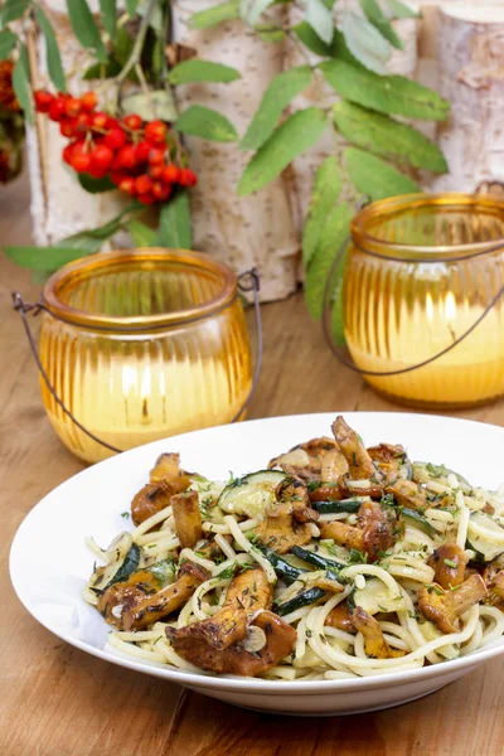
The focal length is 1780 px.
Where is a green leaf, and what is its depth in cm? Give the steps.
Pixel: (384, 92)
Endpoints: (320, 69), (447, 112)
Apparent size = sqrt((447 - 320)^2 + (112 - 69)^2) = 134 px
Physical size: about 6.6 cm
Distance from the camera = focal length * physical size / apparent size = 1780 * 6.6 / 134 = 87.7 cm
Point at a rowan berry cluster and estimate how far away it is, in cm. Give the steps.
Pixel: (116, 146)
Endpoints: (34, 97), (193, 185)
Apparent size = sqrt((193 - 34)^2 + (185 - 97)^2) = 182 px
Physical size: about 9.0 cm
Distance from the camera = focal length * physical size / apparent size = 1780 * 9.0 / 182 = 88.0 cm
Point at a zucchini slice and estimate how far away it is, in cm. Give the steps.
Pixel: (251, 493)
Endpoints: (221, 508), (286, 474)
Apparent size = sqrt((286 - 221)^2 + (508 - 474)^2) = 73 px
Physical size: about 2.8 cm
Distance from the camera = focal length * physical size / apparent size = 1780 * 2.8 / 73 = 68.3 cm
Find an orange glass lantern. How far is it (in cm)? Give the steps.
Pixel: (141, 349)
Endpoints: (43, 397), (240, 301)
Apparent size = sqrt((240 - 43)^2 + (397 - 301)^2) = 219 px
Physical size: about 9.7 cm
Distance from the camera = focal length * physical size / apparent size = 1780 * 9.7 / 219 = 78.8 cm
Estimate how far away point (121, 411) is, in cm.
78.4
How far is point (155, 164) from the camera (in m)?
0.888
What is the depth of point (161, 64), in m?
0.919
